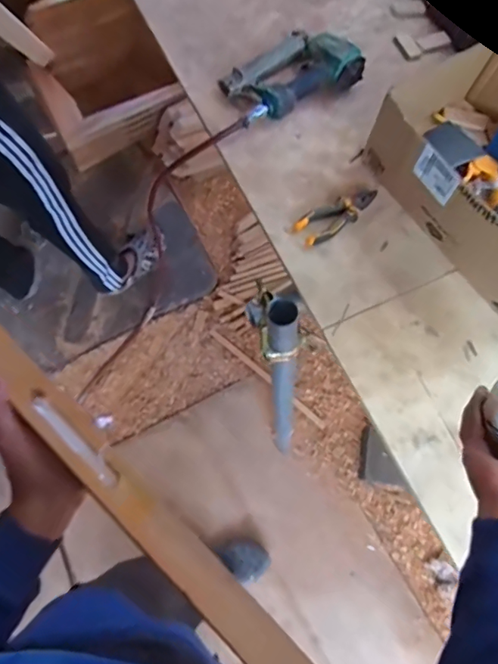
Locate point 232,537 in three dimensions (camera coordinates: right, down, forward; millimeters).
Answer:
(-46, 581, 1337)

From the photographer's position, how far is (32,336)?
157.3 centimetres

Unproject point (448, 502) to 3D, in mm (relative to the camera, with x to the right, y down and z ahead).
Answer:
(269, 230, 637)

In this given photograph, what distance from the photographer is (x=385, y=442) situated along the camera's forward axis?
676mm

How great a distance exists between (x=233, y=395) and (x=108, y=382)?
39.8 centimetres

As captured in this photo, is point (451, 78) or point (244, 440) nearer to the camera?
point (451, 78)

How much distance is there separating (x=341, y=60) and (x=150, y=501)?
80.3cm

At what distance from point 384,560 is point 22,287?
141.5cm

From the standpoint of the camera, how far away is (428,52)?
915 mm

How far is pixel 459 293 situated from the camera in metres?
0.74

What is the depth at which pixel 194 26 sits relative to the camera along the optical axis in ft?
3.11

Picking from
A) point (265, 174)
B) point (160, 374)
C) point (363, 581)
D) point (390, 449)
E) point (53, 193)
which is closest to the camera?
point (390, 449)

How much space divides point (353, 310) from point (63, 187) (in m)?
0.89

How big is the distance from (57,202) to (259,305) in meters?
0.69

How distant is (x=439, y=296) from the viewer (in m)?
0.74

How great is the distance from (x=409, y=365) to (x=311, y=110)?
500 mm

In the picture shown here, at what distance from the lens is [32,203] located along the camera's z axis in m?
1.43

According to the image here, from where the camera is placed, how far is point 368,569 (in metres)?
1.37

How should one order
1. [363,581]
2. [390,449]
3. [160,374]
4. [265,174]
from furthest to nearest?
1. [160,374]
2. [363,581]
3. [265,174]
4. [390,449]

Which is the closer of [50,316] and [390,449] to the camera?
[390,449]

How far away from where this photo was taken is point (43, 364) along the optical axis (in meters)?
1.49

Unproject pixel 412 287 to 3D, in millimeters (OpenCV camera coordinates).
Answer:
(261, -70, 752)

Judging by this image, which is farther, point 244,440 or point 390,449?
point 244,440
